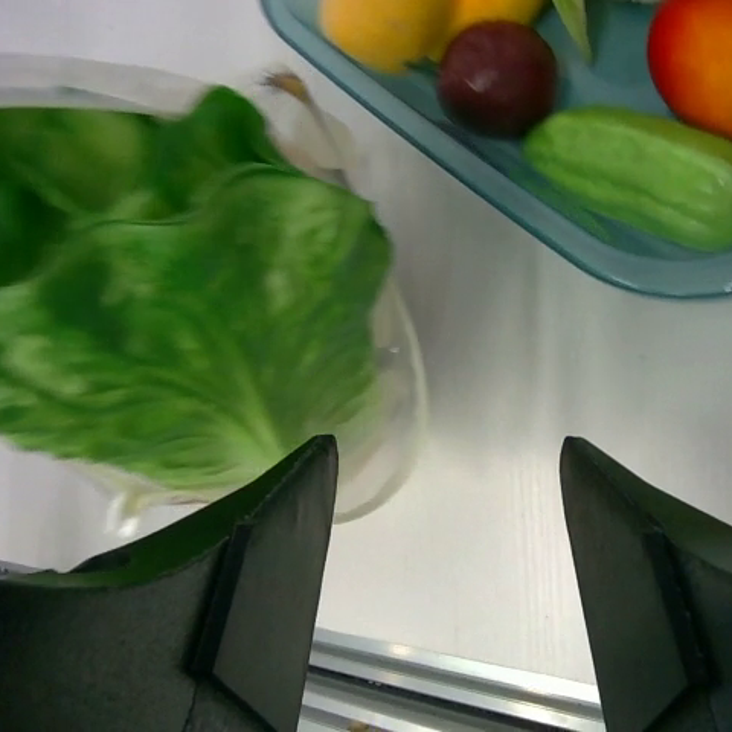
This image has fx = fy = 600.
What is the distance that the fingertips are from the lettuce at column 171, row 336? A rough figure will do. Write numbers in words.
seven centimetres
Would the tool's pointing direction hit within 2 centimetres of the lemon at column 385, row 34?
no
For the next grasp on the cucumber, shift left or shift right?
right
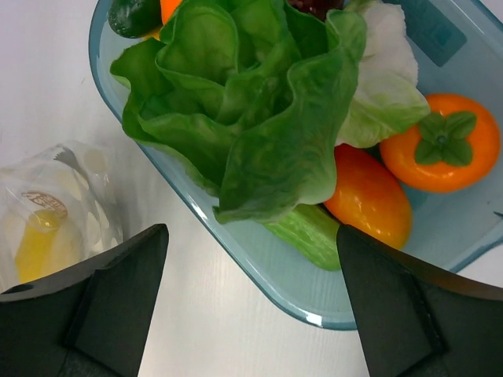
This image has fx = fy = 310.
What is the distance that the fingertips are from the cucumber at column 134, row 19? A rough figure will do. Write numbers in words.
twenty-two centimetres
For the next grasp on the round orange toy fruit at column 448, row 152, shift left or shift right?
right
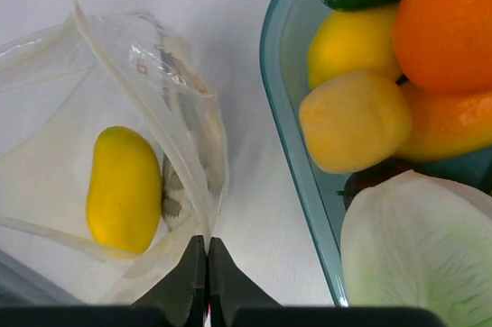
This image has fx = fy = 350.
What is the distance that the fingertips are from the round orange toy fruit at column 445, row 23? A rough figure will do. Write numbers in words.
fifteen centimetres
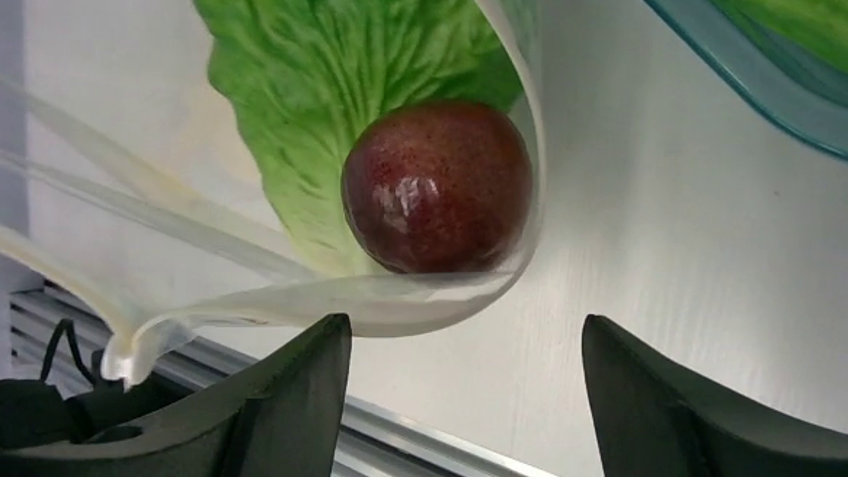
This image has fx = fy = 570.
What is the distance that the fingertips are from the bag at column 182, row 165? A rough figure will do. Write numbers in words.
forty-two centimetres
